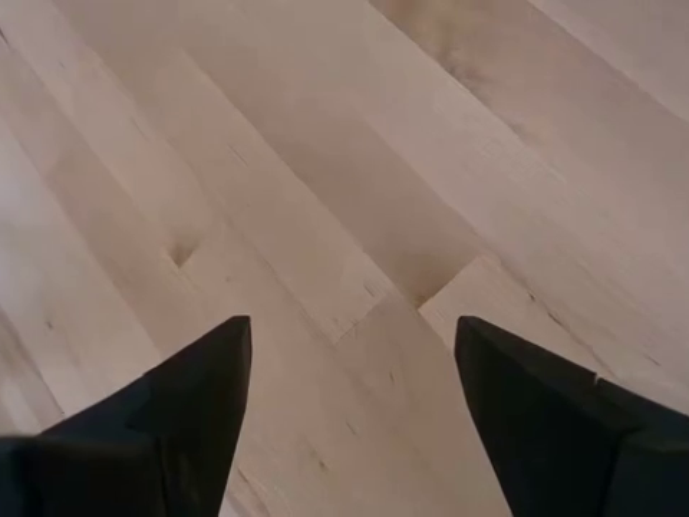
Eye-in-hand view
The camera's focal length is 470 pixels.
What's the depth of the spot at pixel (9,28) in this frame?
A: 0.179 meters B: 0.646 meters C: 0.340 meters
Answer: C
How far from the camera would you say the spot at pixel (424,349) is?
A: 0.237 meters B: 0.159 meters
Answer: A
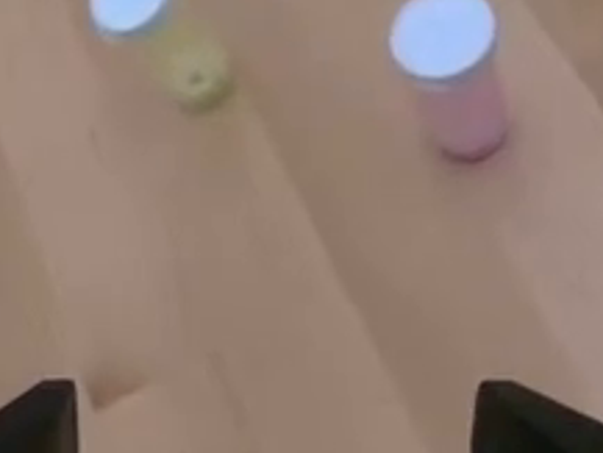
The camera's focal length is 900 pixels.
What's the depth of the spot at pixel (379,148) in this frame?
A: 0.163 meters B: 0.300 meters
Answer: B
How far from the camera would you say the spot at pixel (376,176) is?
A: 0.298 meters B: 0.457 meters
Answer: A
